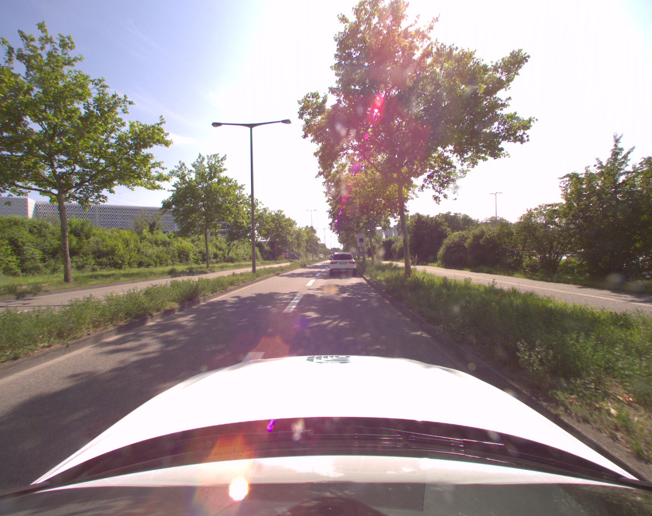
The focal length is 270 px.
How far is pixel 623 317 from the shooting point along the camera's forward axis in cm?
478

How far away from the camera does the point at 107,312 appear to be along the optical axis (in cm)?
566

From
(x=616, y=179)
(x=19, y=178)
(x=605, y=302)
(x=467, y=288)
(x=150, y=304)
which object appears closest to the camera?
(x=150, y=304)

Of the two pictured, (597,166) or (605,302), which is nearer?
(605,302)

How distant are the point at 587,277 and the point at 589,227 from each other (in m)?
2.03

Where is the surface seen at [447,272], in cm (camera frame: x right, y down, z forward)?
(821, 95, 1824)

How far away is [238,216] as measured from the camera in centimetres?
3032

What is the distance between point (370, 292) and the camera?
10360 millimetres

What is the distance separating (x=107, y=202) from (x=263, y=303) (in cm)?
1523

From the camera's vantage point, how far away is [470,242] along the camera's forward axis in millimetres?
20424

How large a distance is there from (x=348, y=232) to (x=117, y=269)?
37.6 metres

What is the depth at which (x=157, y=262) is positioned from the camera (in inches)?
1427

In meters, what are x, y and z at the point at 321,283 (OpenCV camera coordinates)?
(-0.24, 1.28, 13.80)

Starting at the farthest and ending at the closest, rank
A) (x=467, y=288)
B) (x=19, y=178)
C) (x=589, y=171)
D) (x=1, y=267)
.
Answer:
(x=1, y=267)
(x=19, y=178)
(x=589, y=171)
(x=467, y=288)

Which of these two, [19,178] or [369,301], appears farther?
[19,178]

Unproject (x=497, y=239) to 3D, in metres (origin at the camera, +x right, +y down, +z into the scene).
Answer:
(11.47, -1.20, 18.03)

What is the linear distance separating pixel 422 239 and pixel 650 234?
24.2 metres

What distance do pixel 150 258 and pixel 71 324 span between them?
1458 inches

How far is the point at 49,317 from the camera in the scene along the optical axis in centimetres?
472

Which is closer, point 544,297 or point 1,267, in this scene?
point 544,297

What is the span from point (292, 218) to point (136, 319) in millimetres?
68034

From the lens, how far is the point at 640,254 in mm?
10210

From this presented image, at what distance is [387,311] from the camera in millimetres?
6969
